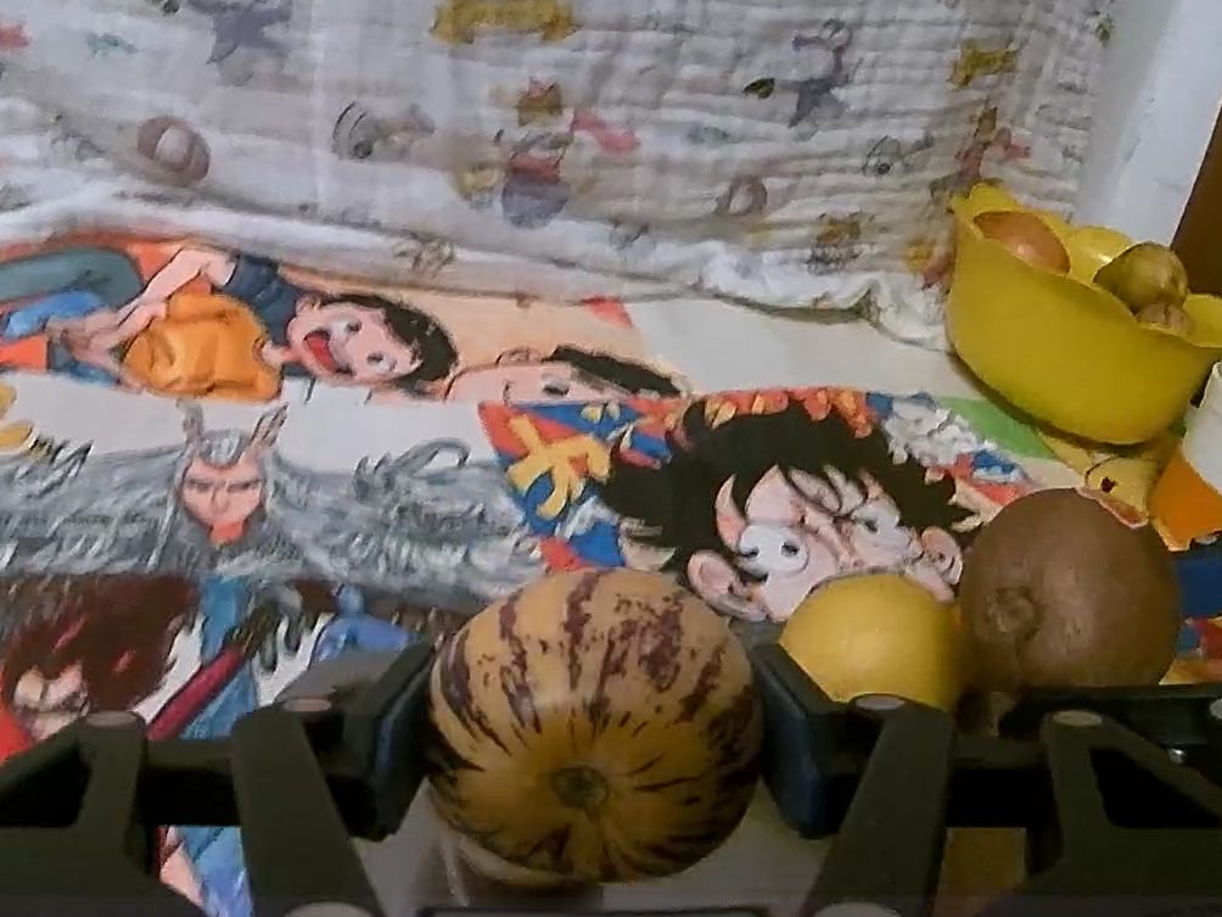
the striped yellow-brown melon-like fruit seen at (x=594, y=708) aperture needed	46 mm.
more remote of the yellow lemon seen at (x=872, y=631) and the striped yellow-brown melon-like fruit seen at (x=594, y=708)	The yellow lemon.
